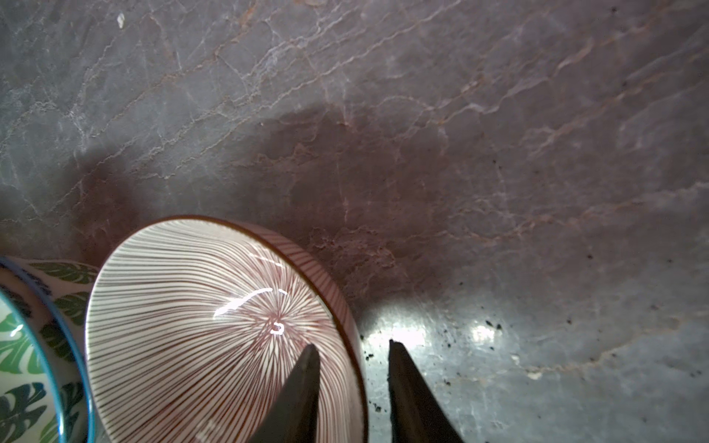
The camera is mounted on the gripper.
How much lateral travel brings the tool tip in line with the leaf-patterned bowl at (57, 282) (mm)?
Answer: 136mm left
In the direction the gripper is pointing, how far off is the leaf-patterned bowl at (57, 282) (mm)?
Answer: About 26mm
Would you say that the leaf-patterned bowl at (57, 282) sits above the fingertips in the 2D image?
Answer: Yes
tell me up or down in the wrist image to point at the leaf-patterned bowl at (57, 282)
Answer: Up
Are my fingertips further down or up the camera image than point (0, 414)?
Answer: Up
